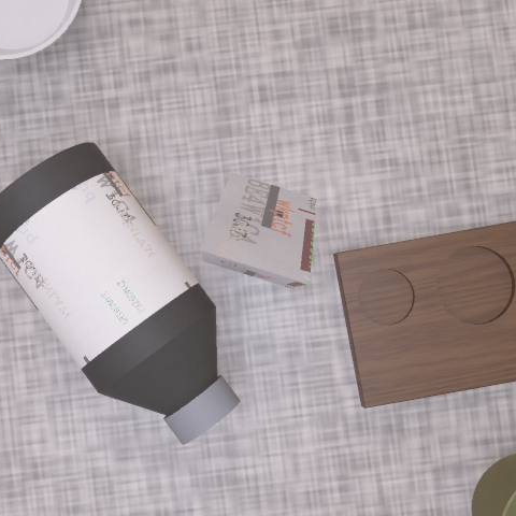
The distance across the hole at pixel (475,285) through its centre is 35 millimeters.
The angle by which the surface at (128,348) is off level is 12°.
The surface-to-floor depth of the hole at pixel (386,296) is 3 millimeters.
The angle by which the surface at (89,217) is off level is 23°.
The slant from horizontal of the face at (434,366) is 0°.
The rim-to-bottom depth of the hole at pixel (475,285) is 4 millimeters.
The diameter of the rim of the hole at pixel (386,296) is 25 millimeters.
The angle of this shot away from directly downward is 4°.
